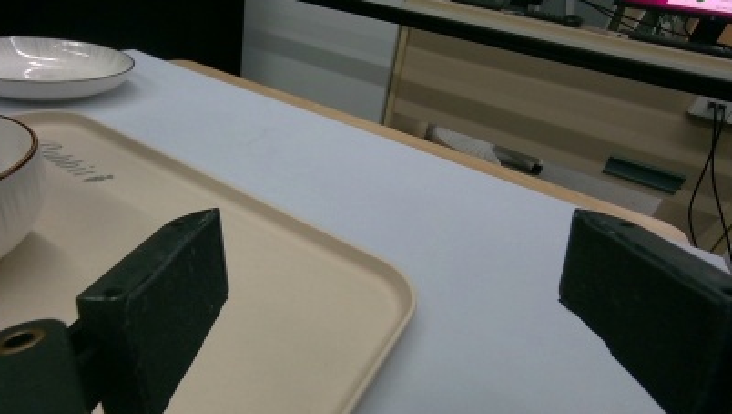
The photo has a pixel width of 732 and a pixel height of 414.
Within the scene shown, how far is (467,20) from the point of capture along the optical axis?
1.24 m

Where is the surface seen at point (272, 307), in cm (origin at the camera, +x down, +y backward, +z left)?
(5.5, -21.7, 5.2)

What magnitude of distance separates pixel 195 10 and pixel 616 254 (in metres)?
1.42

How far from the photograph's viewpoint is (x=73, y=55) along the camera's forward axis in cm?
48.8

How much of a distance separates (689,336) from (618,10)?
190.7 cm

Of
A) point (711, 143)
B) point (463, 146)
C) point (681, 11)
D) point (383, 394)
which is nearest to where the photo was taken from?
point (383, 394)

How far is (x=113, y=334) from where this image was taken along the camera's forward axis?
0.06 metres

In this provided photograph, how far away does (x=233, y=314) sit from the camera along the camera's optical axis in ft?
0.68

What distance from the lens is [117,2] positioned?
3.292ft

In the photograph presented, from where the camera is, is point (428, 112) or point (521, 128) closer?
point (521, 128)

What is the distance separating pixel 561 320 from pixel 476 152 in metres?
1.65

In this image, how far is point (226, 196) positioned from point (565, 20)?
4.735 ft

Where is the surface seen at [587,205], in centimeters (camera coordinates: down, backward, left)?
(-0.2, -44.7, -24.8)

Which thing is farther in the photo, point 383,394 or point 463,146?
point 463,146

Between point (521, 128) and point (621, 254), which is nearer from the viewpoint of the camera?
point (621, 254)

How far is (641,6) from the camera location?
1.37 meters

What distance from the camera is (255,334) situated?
0.655ft

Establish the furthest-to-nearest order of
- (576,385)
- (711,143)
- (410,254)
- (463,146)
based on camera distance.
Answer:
(463,146)
(711,143)
(410,254)
(576,385)

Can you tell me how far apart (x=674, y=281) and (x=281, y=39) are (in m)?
1.72

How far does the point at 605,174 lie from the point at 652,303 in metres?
1.39

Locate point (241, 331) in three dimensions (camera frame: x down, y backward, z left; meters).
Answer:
(0.063, -0.200, 0.063)

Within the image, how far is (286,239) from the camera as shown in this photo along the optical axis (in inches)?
10.57

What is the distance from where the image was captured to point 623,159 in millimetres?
1226
